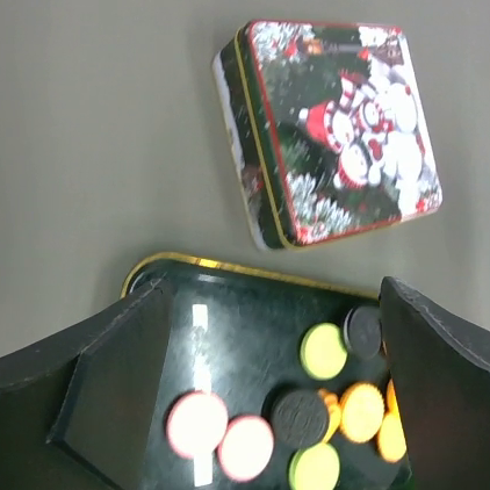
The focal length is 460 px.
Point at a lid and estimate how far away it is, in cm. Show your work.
Location: (344, 148)
Endpoints: (317, 25), (363, 230)
Apparent span = √((363 - 317)² + (230 - 25)²) = 210 px
True span ≈ 16.4 cm
Distance = focal length × true span / apparent span = 460 × 16.4 / 210 = 35.9 cm
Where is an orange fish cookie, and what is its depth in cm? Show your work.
Location: (362, 403)
Endpoints: (362, 382), (362, 442)
Apparent span = 442 - 382 = 60 px
True span ≈ 5.1 cm
Distance = focal length × true span / apparent span = 460 × 5.1 / 60 = 39.1 cm
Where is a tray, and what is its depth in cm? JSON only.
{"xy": [240, 319], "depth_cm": 35.7}
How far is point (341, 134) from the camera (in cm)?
35.2
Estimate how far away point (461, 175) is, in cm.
52.4
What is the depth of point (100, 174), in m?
0.318
